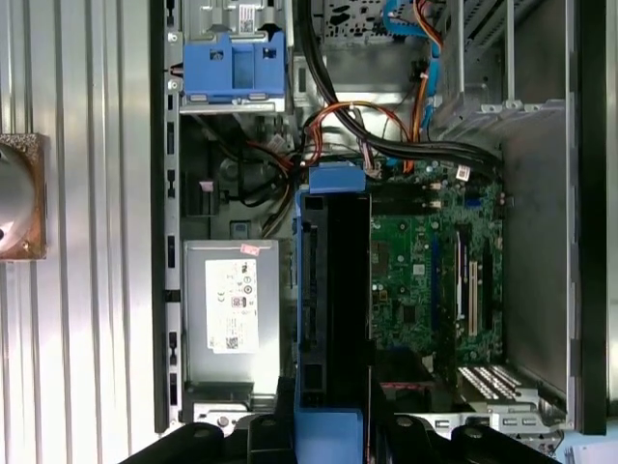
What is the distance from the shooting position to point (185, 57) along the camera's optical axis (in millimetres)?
303

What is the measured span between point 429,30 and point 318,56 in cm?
10.8

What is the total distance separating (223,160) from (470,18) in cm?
30.9

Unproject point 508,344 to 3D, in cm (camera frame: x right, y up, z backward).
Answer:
(23.4, -12.7, -44.5)

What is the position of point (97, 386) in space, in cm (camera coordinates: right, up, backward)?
(-26.9, -19.0, -47.9)

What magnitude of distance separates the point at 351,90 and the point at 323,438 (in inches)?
16.92

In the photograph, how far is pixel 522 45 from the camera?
0.400 meters

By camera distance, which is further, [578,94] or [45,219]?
[45,219]

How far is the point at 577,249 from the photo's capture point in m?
0.300

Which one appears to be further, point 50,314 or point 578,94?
point 50,314

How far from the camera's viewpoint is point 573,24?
299 mm

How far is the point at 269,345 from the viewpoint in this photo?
1.040 ft

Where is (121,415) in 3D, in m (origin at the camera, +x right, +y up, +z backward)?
(-0.239, -0.227, -0.479)

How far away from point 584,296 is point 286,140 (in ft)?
1.077

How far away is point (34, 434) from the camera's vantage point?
18.97 inches

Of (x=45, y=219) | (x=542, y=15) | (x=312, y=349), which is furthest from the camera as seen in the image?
(x=45, y=219)

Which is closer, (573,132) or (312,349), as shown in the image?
(312,349)

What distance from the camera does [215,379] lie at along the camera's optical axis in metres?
0.318

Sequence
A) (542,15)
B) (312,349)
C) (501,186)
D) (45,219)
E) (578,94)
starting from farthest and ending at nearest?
1. (45,219)
2. (501,186)
3. (542,15)
4. (578,94)
5. (312,349)

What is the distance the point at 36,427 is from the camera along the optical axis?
18.96 inches

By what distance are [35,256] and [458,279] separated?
0.497 m

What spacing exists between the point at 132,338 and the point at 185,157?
0.272 meters

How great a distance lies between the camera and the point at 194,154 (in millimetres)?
373
